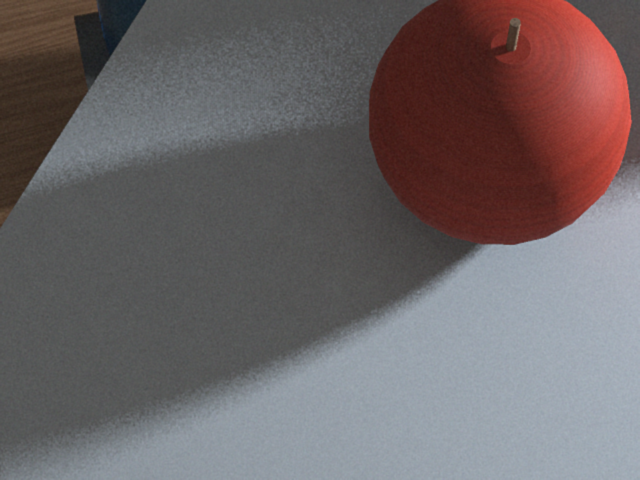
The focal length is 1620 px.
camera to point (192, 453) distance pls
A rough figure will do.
40 centimeters
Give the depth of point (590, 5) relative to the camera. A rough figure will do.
47 centimeters
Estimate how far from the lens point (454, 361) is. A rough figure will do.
42 centimeters
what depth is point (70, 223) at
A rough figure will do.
43 centimeters
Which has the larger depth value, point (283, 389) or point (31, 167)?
Point (31, 167)
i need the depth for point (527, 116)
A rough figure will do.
38 centimeters
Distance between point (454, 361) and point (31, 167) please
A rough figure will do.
81 centimeters
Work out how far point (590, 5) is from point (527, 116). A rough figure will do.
10 centimeters
